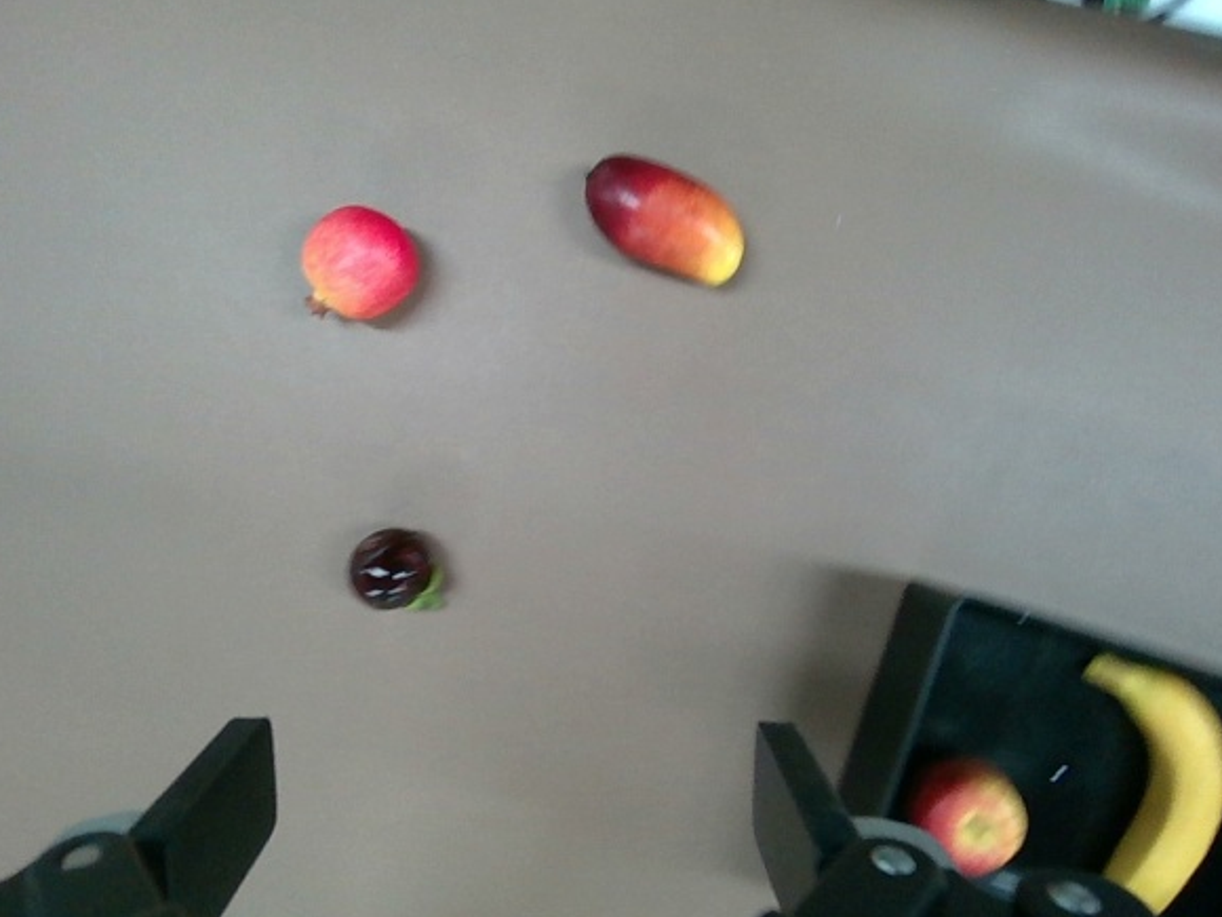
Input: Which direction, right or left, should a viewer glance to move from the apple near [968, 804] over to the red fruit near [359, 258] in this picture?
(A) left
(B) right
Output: A
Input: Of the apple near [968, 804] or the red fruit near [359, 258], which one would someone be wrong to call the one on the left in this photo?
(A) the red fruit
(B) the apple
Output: B
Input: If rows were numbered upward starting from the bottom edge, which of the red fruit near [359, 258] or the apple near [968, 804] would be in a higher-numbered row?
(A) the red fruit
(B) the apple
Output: A
